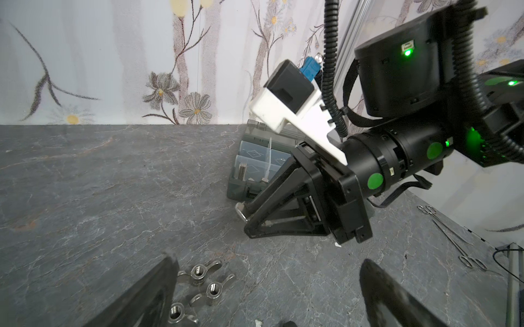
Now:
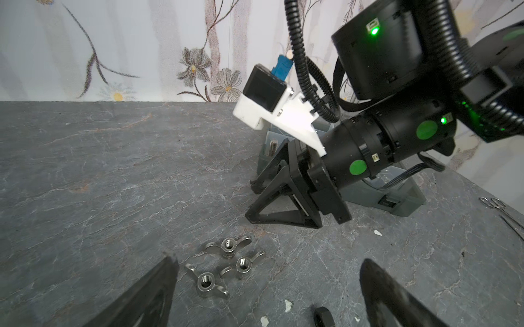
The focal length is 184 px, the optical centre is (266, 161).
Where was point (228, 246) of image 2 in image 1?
[197, 273]
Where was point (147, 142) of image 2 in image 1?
[109, 169]
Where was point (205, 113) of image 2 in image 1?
[173, 136]
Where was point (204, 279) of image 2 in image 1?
[173, 311]
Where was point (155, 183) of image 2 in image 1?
[118, 213]
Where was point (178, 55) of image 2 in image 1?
[144, 79]
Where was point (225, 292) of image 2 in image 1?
[195, 320]
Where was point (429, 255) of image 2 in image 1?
[380, 261]
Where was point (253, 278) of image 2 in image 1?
[223, 302]
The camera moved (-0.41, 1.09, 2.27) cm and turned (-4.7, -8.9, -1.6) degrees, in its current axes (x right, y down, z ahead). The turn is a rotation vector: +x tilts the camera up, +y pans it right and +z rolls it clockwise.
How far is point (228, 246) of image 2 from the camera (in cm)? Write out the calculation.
Same point in image 1: (197, 273)
Lens distortion: small, but non-square pixels can throw off triangulation
Depth by eye ≈ 23.3 cm
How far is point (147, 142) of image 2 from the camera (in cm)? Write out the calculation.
Same point in image 1: (109, 169)
Lens distortion: small
With the camera's turn undone = (109, 169) rotated by (4.7, 8.9, 1.6) degrees = (153, 150)
Disparity in y = 150 - 142 = 8 px, too small to triangulate
Depth by eye ≈ 34.3 cm
